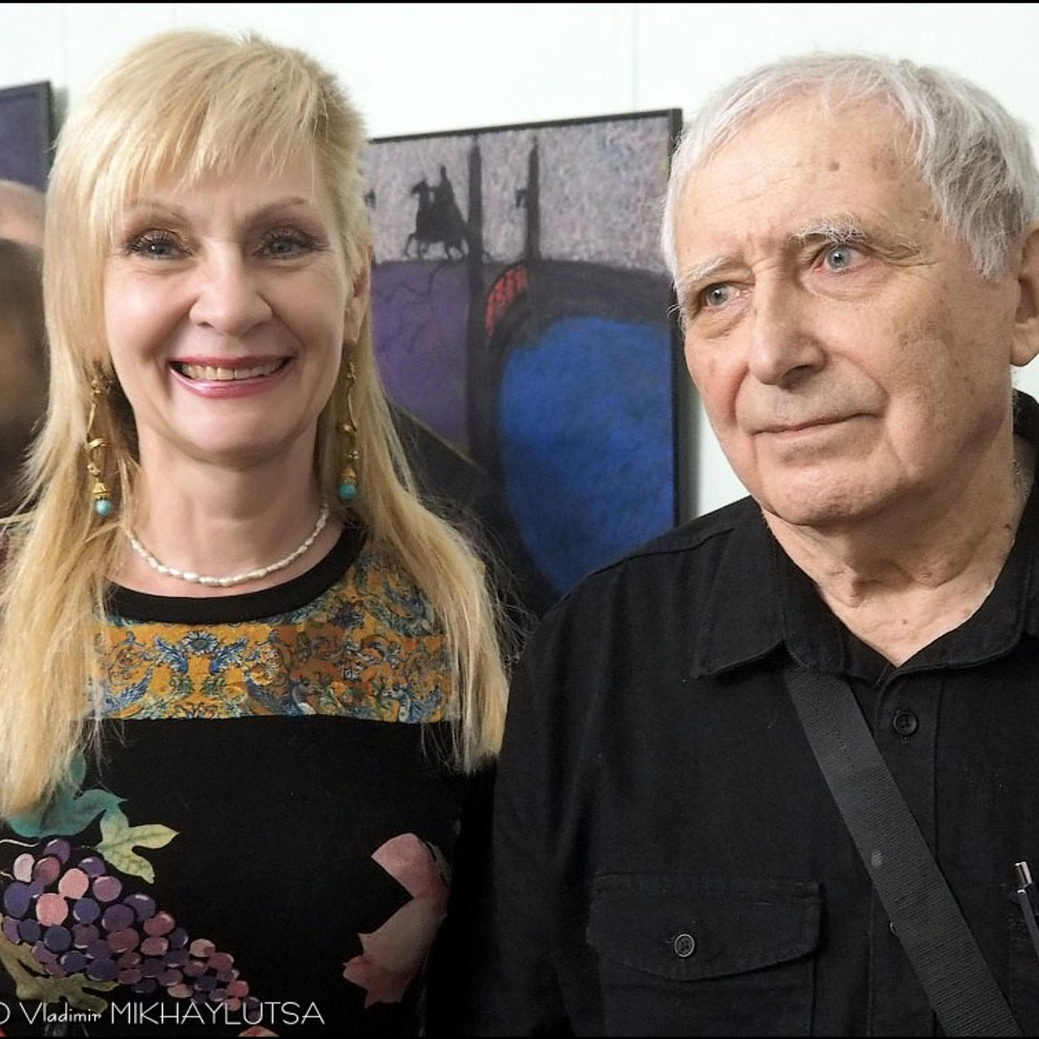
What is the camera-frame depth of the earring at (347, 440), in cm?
84.5
